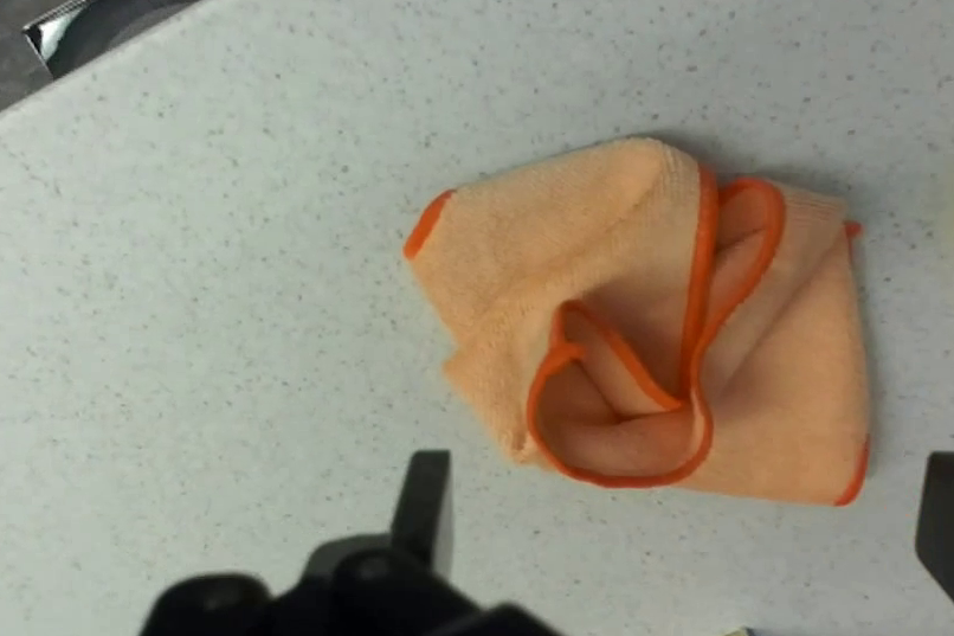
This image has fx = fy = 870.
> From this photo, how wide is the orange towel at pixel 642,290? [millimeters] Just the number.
163
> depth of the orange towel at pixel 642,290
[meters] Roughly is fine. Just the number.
0.30
